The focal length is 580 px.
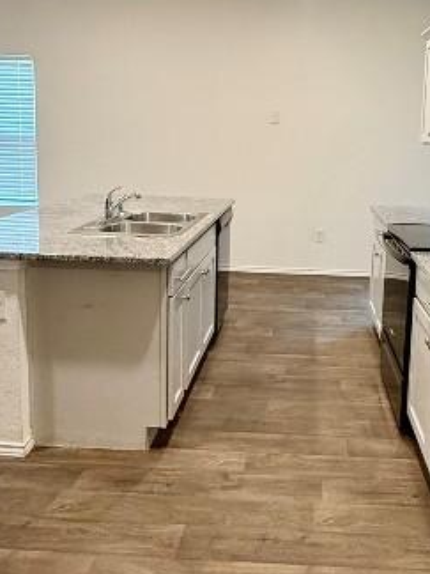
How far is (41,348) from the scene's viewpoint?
9.32 feet

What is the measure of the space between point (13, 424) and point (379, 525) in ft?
5.44

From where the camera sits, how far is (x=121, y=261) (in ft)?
8.23

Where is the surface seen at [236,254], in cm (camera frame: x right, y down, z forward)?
(25, -37, 594)

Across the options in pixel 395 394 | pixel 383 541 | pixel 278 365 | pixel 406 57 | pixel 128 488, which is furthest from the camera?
pixel 406 57

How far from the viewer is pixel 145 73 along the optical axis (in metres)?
5.63

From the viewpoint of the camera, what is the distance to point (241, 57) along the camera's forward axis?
214 inches

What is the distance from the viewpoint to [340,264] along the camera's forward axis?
19.1ft

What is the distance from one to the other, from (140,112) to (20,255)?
3570 mm

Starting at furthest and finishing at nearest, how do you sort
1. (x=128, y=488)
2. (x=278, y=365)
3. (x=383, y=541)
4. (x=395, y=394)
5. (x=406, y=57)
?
1. (x=406, y=57)
2. (x=278, y=365)
3. (x=395, y=394)
4. (x=128, y=488)
5. (x=383, y=541)

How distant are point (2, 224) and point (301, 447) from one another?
193 centimetres

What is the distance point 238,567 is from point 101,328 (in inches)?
45.7

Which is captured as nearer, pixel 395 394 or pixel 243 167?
pixel 395 394

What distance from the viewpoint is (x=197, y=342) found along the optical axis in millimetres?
3425

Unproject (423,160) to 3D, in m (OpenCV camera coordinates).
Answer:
(2.09, -1.27, 5.41)

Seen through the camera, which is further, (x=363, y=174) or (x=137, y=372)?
(x=363, y=174)

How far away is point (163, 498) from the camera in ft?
8.25

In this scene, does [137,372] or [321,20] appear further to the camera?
[321,20]

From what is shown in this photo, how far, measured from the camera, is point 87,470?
2.74 meters

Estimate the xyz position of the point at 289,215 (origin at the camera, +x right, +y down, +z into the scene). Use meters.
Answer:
(0.78, -0.75, 5.76)

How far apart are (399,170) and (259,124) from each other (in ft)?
4.84

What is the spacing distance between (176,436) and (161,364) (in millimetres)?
423

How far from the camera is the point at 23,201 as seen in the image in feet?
20.3
